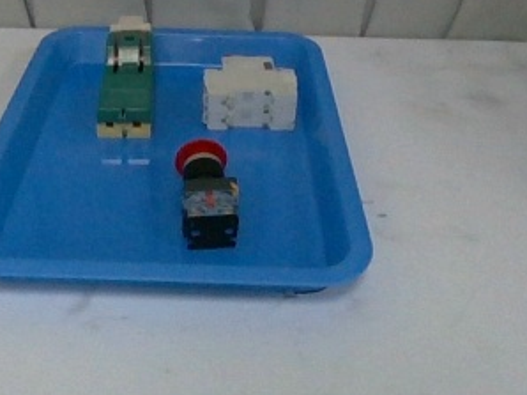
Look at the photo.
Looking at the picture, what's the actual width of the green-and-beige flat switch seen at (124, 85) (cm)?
4.2 cm
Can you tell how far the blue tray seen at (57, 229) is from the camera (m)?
The blue tray seen at (57, 229) sits about 0.483 m away.
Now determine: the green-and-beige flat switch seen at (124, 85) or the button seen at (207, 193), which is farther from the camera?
The green-and-beige flat switch is the farther one.
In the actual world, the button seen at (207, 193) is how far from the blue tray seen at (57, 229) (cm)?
approx 10.7 cm
